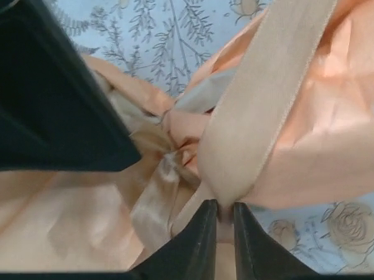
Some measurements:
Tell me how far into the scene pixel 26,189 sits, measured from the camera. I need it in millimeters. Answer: Approx. 191 millimeters
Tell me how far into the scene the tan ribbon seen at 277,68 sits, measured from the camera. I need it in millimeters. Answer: Approx. 134 millimeters
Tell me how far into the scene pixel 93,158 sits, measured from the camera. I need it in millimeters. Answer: Approx. 137 millimeters
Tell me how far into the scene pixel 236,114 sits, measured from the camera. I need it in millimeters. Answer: Approx. 137 millimeters
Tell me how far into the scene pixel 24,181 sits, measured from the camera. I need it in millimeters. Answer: Approx. 191 millimeters
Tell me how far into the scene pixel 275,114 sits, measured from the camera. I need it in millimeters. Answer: Approx. 130 millimeters
